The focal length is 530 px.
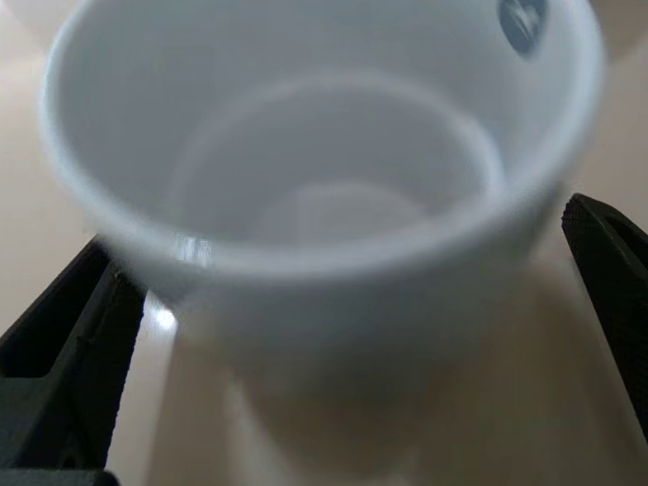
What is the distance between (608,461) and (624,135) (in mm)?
100

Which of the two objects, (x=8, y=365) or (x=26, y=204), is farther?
(x=26, y=204)

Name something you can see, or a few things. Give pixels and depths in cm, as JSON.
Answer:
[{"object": "cup", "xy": [320, 150], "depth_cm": 13.3}]

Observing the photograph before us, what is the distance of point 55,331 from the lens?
8.9cm

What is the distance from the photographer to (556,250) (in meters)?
0.147

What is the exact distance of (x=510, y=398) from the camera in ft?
0.421

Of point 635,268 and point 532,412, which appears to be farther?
point 532,412

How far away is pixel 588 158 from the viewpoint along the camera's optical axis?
0.164 meters

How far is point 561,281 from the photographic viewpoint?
142mm

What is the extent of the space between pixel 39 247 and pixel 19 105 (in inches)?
2.81

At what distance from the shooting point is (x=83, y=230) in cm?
16.8

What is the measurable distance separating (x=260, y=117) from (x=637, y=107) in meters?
0.125

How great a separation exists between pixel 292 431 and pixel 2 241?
11.3 centimetres

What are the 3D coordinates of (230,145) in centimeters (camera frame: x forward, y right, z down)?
(12.6, -2.2, -2.3)

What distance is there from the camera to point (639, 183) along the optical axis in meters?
0.157

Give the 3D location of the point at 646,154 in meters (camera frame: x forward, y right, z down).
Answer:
(0.162, 0.098, -0.027)

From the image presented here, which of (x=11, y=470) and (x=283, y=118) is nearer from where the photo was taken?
(x=11, y=470)

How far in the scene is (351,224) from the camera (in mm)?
130
